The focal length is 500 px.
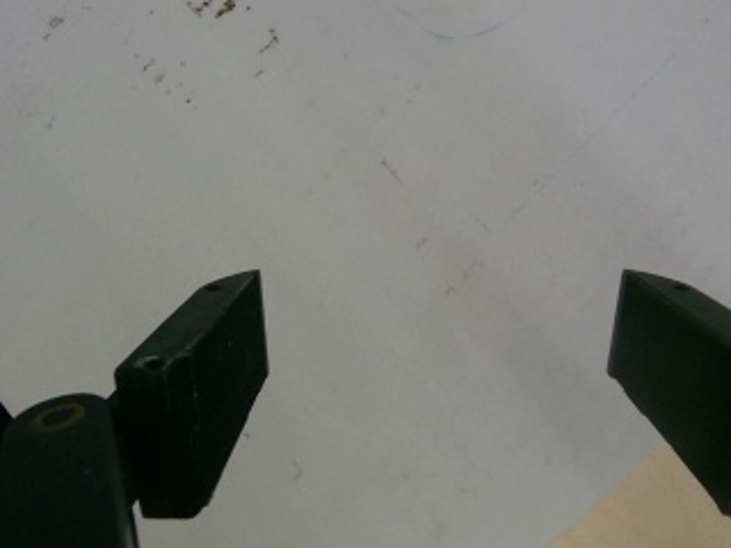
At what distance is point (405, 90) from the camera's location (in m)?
0.252

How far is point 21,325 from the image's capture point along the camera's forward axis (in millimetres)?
281

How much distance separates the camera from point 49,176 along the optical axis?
0.285m

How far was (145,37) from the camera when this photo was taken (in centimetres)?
28.1

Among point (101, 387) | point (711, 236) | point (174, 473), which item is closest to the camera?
point (174, 473)

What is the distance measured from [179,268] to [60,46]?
14.9cm

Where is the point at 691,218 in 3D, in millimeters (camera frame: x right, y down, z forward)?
(152, -26, 223)

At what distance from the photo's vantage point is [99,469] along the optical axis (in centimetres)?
5.7

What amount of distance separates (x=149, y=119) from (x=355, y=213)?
127 millimetres

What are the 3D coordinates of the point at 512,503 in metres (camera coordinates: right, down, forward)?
(0.069, 0.107, 0.228)

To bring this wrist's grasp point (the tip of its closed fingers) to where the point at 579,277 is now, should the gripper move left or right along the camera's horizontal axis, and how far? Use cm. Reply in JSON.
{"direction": "right", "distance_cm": 8.7}

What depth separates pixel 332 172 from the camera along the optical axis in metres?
0.256

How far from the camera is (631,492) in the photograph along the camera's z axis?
21.9 centimetres

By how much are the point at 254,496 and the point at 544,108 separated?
0.240m

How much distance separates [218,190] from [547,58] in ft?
0.593

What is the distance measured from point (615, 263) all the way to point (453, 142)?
0.320 feet

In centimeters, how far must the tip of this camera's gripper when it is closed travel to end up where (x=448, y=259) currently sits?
13.3

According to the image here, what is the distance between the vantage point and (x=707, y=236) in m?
0.221

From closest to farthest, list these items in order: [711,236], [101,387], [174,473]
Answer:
1. [174,473]
2. [711,236]
3. [101,387]

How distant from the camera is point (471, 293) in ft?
0.783

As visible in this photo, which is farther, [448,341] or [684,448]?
[448,341]

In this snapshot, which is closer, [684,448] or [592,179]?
[684,448]

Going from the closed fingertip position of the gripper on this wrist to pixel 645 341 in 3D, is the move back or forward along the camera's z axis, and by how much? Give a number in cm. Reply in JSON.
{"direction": "back", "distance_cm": 2.2}

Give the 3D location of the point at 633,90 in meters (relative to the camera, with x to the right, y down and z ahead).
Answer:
(0.130, -0.089, 0.232)

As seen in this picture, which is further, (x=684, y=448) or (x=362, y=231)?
(x=362, y=231)

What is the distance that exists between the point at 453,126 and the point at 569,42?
2.78 inches

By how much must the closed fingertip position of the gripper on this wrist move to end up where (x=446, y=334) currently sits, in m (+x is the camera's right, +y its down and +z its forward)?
(0.025, 0.023, 0.128)
